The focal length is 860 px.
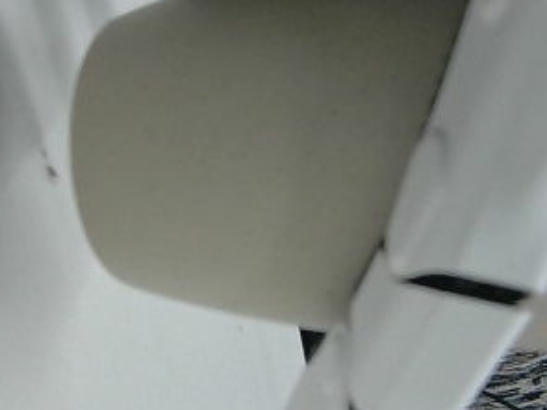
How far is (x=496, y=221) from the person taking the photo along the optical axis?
3.62 inches

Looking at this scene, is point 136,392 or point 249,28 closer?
point 249,28

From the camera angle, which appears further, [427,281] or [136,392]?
[136,392]

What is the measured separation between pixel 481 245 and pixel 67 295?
161 millimetres

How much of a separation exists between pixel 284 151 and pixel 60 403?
130 mm

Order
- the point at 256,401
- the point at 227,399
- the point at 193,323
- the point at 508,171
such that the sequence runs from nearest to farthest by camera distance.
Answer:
1. the point at 508,171
2. the point at 193,323
3. the point at 227,399
4. the point at 256,401

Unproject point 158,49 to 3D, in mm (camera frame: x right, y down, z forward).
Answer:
(-18, -24, 130)

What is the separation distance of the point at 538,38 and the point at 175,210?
0.209 feet

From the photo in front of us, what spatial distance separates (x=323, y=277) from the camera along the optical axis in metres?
0.123

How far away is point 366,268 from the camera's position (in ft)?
0.387

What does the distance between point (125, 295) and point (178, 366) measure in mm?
60

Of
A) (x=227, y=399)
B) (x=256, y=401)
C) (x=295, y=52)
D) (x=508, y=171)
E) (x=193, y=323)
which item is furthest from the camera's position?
(x=256, y=401)

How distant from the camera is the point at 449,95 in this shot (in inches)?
3.61

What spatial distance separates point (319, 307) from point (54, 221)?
0.121 m

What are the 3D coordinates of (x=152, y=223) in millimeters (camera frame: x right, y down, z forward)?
(-18, 3, 130)

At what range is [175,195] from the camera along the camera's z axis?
0.127 m

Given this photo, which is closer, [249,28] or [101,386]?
[249,28]

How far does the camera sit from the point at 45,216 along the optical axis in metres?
0.223

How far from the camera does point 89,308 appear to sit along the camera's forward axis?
0.811 feet

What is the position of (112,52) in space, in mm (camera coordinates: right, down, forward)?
(-26, -24, 135)

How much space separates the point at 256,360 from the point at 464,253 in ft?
1.247

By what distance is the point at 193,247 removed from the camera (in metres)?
0.129

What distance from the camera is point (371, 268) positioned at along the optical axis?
11.2 centimetres
